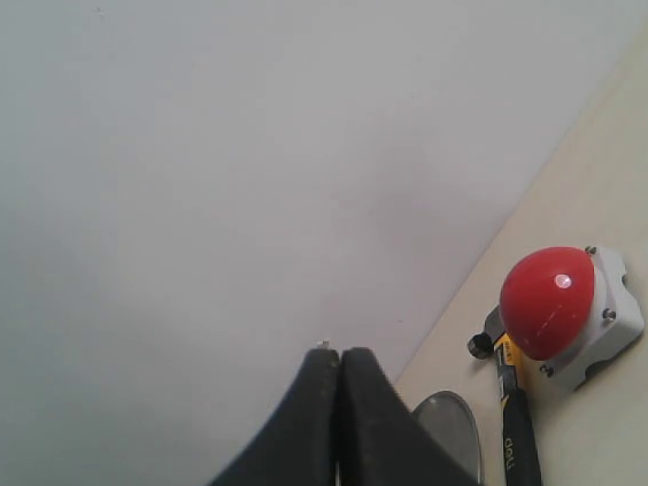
The distance from the camera to the hammer located at 522,439 is 44.1 centimeters.
The nearer to the camera, of the button located at 546,301 and the surface at 149,169, is the button located at 546,301.
In this photo, of the surface at 575,291 and the surface at 400,461, the one closer to the camera is the surface at 400,461.
The real-world distance between the surface at 400,461 and the hammer located at 522,439 is approximately 41.1 centimeters.
The depth of the surface at 53,345 minus the depth of the surface at 190,178 comes out to 12.4 centimeters.
The range from the camera to the surface at 494,209 is 67.2 centimeters.
Measured point to point, the surface at 166,133 and the button located at 546,301 are 43.0 centimeters apart.
